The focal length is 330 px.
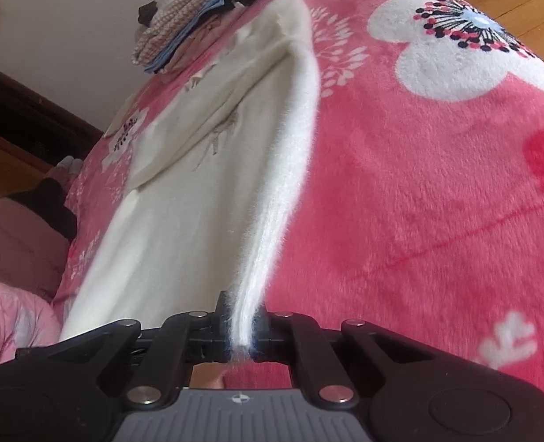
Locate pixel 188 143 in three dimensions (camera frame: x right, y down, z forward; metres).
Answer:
(-0.125, -0.117, 0.476)

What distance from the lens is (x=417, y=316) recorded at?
185 millimetres

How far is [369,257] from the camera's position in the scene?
8.84 inches

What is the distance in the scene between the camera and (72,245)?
2.661 feet

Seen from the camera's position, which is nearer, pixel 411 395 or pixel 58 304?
pixel 411 395

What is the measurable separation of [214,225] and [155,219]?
6.65 inches

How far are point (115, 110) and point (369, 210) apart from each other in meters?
2.155

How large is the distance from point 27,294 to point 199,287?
545 millimetres

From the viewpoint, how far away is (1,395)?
1.64 inches

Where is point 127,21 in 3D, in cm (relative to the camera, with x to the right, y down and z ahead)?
(-77.4, -111.6, 146.2)

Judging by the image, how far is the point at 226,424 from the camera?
0.162ft

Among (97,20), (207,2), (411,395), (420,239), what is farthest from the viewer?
(97,20)

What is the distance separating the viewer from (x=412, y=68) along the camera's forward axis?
260mm

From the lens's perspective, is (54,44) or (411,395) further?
(54,44)

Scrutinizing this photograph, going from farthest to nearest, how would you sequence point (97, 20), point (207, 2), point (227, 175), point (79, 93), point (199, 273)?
point (79, 93)
point (97, 20)
point (207, 2)
point (227, 175)
point (199, 273)

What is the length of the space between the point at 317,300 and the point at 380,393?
0.183 metres

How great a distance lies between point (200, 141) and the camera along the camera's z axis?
0.463 meters

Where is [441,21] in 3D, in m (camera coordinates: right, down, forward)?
(0.175, -0.198, 0.255)

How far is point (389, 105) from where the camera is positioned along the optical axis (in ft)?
0.864

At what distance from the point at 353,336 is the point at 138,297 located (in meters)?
0.352

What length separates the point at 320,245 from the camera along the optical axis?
0.256 meters

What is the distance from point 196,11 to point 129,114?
442mm

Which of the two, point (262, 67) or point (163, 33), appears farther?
point (163, 33)
